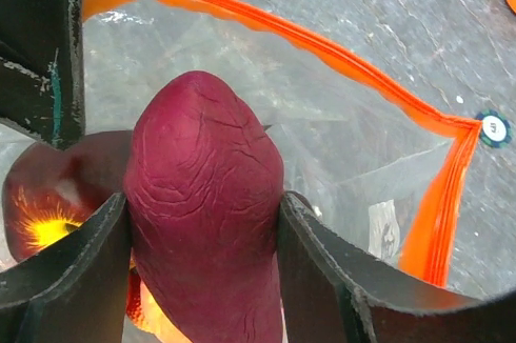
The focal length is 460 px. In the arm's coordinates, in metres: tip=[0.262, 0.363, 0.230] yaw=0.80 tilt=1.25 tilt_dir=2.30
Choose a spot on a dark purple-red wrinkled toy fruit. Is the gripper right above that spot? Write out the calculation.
Dark purple-red wrinkled toy fruit: pixel (209, 203)
Spot straight below the gripper: (205, 201)
Offset right in the image ≈ -0.004 m
Offset up in the image ≈ -0.007 m
Image right, in the arm's axes = (cos(yaw), sin(yaw)) = (cos(0.80), sin(0.80)) = (0.697, 0.717)
Image up, in the arm's axes = (-sin(yaw), cos(yaw)) = (-0.717, 0.697)
Move = offset right × image right + offset up × image up = -0.004 × (0.697, 0.717) + (-0.007) × (-0.717, 0.697) = (0.002, -0.008) m
Goal = tip + move = (0.262, 0.363) + (0.002, -0.008) = (0.264, 0.355) m
Length of the move = √(0.002² + (-0.008)²) = 0.008 m
Lined up (within 0.02 m)? 0.008 < 0.02, so yes
